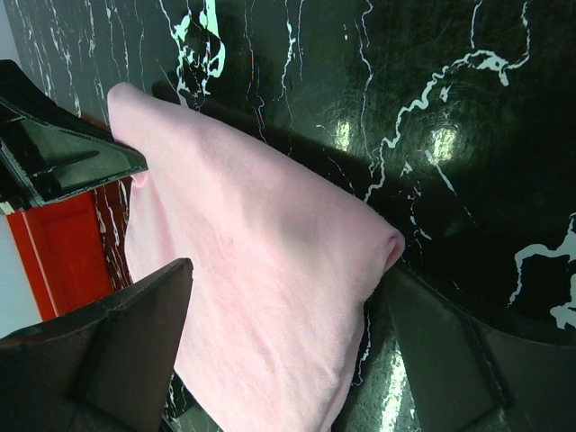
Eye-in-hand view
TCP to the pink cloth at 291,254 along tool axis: 9 millimetres
